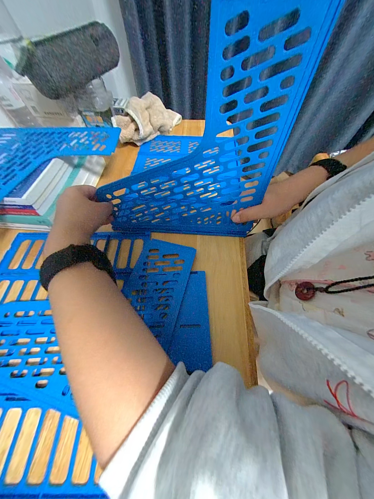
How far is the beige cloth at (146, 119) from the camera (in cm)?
44.1
